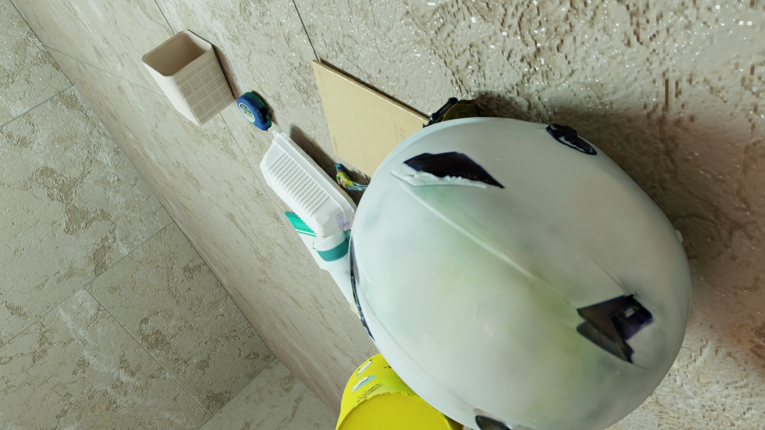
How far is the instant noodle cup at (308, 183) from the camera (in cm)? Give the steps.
Edges: (268, 148), (349, 229)
True span ~ 17.5 cm
Span in the image = sqrt((349 - 268)**2 + (229 - 148)**2) = 115 px
Focal length ~ 550 px
Depth = focal length * true span / span in the image = 550 * 17.5 / 115 = 83.7 cm
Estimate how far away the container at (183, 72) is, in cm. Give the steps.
Edges: (167, 39), (218, 113)
True span ~ 14.3 cm
Span in the image = sqrt((218 - 167)**2 + (113 - 39)**2) = 90 px
Depth = focal length * true span / span in the image = 550 * 14.3 / 90 = 87.4 cm
